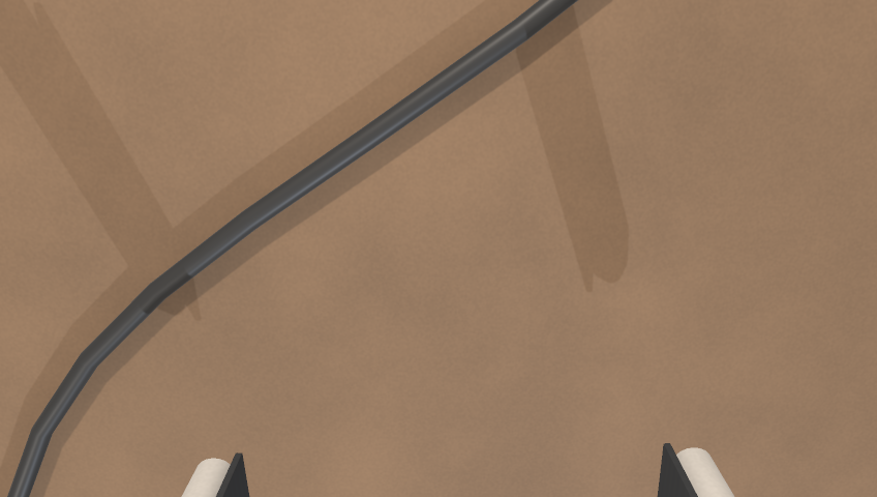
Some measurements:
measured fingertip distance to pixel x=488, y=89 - 3 inches
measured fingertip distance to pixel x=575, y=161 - 3 inches
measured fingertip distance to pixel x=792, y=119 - 4 inches
